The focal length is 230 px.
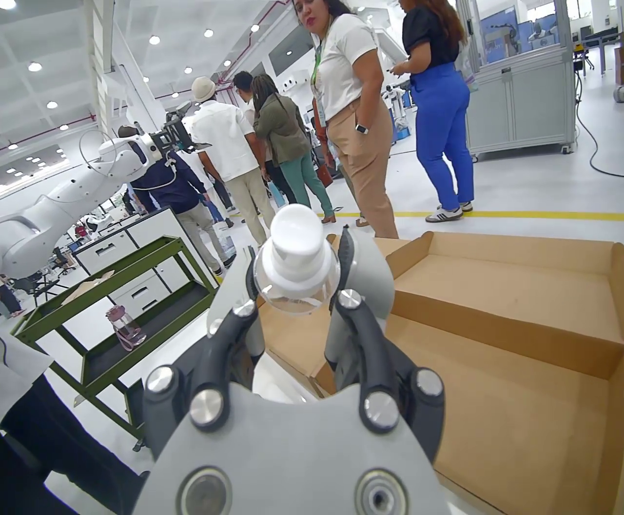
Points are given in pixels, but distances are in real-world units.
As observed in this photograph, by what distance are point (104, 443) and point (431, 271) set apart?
5.878ft

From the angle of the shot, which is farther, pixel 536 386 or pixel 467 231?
pixel 467 231

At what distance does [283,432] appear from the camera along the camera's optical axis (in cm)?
5.3

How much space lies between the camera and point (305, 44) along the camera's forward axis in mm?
4916

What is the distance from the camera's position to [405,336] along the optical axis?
407 mm

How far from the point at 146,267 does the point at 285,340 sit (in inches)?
30.73

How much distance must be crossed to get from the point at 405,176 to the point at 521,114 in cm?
127.1

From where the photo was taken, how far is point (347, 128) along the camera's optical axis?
46.94 inches

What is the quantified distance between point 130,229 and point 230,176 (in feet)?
2.931

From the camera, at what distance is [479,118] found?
222.3 centimetres

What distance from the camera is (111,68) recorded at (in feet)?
11.859

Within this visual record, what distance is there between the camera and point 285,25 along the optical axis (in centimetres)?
461.5

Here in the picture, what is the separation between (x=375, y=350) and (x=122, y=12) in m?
5.243

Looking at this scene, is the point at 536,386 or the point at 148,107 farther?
the point at 148,107

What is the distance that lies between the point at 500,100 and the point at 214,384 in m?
3.113

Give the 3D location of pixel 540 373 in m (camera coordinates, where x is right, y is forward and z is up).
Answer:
(0.316, 0.275, -0.167)

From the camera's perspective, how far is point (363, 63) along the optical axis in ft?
3.284

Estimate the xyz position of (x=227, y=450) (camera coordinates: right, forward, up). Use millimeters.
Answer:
(-17, 50, -46)

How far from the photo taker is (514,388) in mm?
276

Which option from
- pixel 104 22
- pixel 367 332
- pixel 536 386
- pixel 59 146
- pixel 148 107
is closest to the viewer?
pixel 367 332

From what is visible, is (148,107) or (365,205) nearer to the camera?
(365,205)

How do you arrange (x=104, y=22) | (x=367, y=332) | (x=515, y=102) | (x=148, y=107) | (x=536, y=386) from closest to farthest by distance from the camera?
(x=367, y=332) → (x=536, y=386) → (x=515, y=102) → (x=104, y=22) → (x=148, y=107)

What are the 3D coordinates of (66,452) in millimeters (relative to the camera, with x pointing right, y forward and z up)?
(-646, 552, -561)
